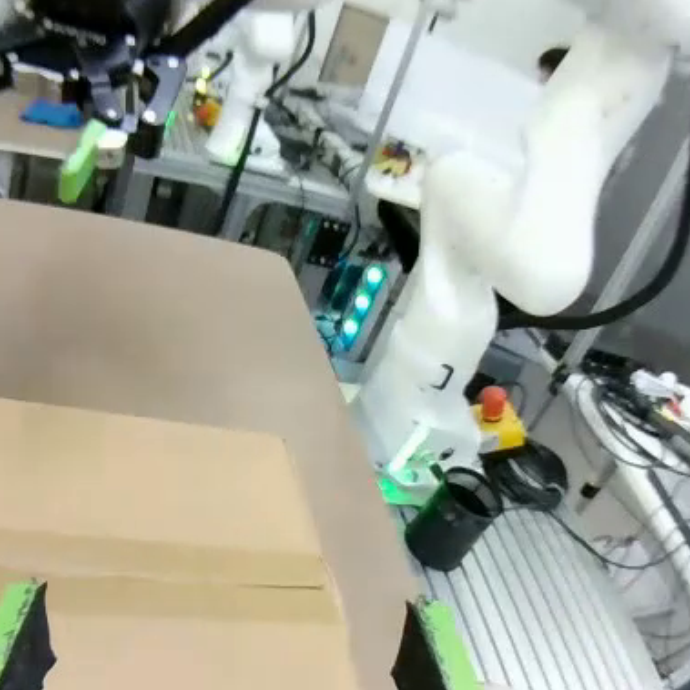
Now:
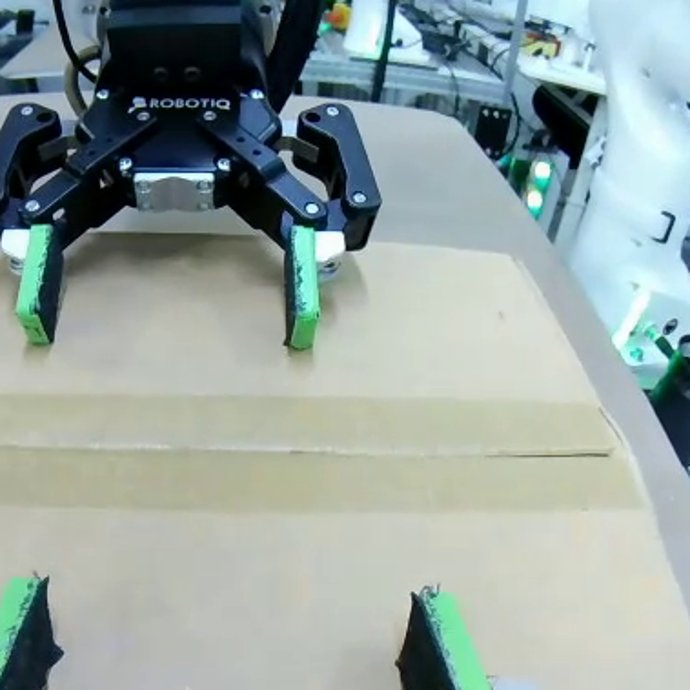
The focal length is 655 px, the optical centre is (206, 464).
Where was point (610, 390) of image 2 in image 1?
[364, 522]
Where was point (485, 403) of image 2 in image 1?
[244, 554]
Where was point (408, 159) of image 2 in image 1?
[237, 302]
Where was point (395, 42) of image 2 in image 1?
[254, 150]
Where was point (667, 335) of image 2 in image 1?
[441, 462]
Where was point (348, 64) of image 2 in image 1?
[206, 167]
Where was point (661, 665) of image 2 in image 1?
out of view
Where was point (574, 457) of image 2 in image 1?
[298, 592]
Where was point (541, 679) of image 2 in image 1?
out of view
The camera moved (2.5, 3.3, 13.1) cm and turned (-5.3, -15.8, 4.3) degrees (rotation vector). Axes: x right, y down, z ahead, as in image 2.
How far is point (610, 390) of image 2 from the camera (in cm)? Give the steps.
Match in image 1: (364, 522)
Lens distortion: too large to triangulate
Depth ≈ 36.5 cm
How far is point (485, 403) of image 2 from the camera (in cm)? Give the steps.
Match in image 1: (244, 554)
Lens distortion: too large to triangulate
Depth ≈ 21.3 cm
